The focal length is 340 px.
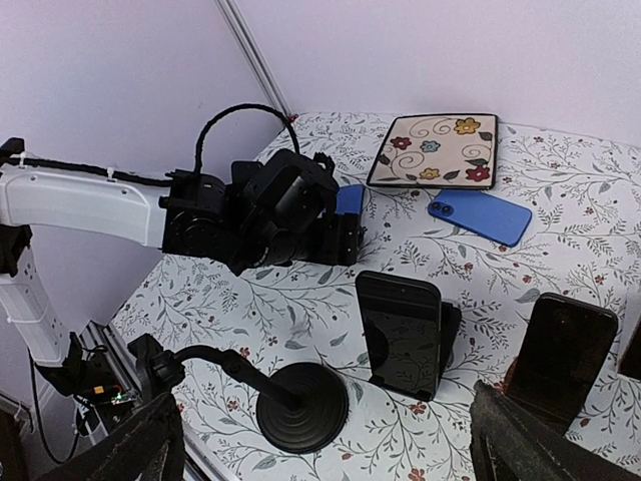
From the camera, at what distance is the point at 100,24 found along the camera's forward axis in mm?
497

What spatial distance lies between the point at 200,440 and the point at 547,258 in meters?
0.501

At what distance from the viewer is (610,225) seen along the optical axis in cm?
34.4

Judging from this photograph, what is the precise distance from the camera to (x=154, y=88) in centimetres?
63.7

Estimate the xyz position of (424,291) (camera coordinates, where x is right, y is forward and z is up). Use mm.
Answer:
(74, 238, -38)

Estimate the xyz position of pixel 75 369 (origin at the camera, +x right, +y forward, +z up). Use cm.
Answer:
(-37.3, 39.8, -19.7)

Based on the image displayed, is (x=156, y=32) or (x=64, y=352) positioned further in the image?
(x=156, y=32)

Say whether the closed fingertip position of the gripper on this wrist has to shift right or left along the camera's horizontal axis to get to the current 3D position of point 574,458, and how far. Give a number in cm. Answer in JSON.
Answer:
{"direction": "right", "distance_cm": 5.3}

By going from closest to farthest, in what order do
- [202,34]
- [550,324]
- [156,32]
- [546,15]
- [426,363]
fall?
[550,324] → [426,363] → [546,15] → [156,32] → [202,34]

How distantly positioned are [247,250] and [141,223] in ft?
0.357

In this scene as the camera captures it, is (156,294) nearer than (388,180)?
No

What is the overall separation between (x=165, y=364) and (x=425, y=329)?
7.80 inches

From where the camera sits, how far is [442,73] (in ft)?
1.845

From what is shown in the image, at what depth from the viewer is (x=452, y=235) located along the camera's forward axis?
0.445 meters

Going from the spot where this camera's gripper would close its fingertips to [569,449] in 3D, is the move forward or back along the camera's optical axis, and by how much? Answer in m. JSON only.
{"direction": "back", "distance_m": 0.042}

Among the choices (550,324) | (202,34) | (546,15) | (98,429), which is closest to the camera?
(550,324)

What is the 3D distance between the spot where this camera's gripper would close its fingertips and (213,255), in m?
0.248

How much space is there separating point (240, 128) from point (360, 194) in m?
0.448

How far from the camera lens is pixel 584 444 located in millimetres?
217

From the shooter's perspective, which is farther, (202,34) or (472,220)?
(202,34)

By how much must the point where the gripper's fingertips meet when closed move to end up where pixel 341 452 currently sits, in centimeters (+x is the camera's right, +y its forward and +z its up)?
(1.9, 22.0, -17.4)

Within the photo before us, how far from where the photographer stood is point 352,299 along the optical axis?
44.3cm

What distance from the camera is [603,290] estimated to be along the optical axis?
0.303 metres

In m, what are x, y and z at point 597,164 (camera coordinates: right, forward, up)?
(0.438, 0.412, 0.118)

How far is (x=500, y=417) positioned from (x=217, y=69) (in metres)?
0.864

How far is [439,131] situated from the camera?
59.2cm

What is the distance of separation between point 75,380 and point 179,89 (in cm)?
62.9
